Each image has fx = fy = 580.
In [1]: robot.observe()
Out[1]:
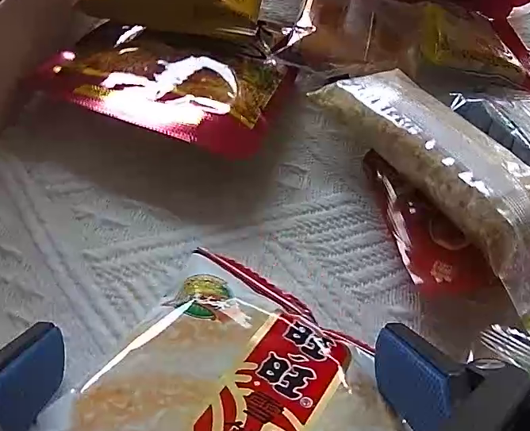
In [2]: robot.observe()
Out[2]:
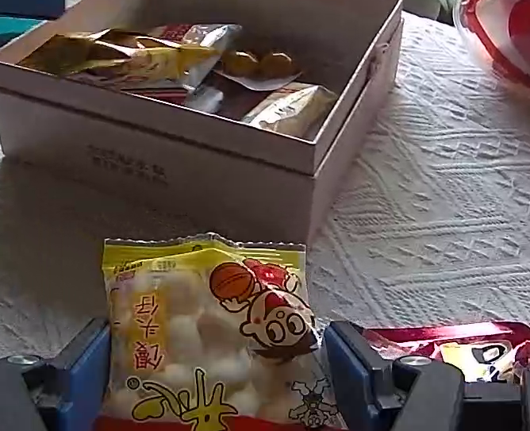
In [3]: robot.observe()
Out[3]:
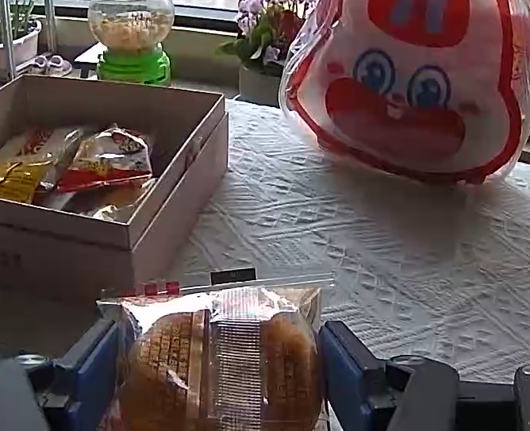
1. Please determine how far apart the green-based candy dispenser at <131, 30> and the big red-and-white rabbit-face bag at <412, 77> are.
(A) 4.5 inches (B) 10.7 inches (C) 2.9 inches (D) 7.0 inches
B
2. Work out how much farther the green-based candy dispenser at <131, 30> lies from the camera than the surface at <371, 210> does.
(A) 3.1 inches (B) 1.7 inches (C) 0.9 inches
A
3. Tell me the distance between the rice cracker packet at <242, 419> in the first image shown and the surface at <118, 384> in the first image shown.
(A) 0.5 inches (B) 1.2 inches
B
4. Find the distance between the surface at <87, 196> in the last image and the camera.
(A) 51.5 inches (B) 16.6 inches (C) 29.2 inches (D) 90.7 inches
B
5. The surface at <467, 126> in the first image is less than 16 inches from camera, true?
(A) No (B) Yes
B
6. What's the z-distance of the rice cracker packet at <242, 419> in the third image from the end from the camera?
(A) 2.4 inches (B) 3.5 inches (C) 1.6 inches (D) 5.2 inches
D
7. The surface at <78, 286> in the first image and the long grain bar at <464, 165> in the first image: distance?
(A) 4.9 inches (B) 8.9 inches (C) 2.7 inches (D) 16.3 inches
A
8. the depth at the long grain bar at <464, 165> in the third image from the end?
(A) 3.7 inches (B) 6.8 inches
B
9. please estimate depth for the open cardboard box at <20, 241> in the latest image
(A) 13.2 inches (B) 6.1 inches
A
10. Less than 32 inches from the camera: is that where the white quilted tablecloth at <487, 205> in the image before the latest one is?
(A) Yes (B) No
A
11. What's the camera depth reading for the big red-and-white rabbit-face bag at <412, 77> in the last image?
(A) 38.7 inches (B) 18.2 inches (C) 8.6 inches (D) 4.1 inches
B
